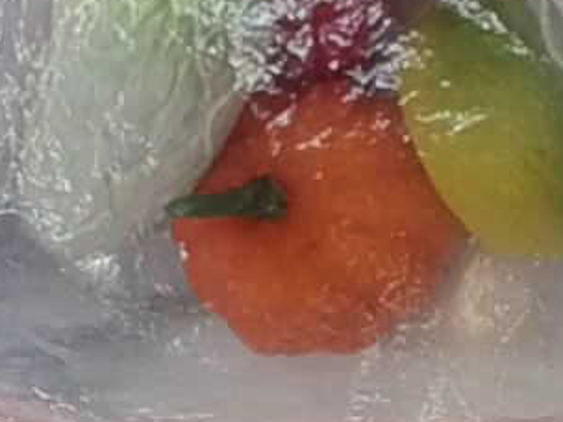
- Please report the distance between the lens and the spot at (515, 334). (Unit: centimeters) Tell me briefly.
- Somewhere near 18.5cm.
- camera to the spot at (404, 397) distance pls
(Unit: centimeters) Answer in a sentence.
- It's 19.4cm away.
- What's the length of the vector from the spot at (491, 350) to the spot at (515, 334) (centimeters)? Tell me briefly.
- About 0.9cm, straight-line.
- Judge whether the spot at (380, 406) lies more than 27cm away from the camera. Yes or no?
- No.
- Let me know the depth of the spot at (550, 391). (Unit: centimeters) Tell me briefly.
- Close to 17.9cm.
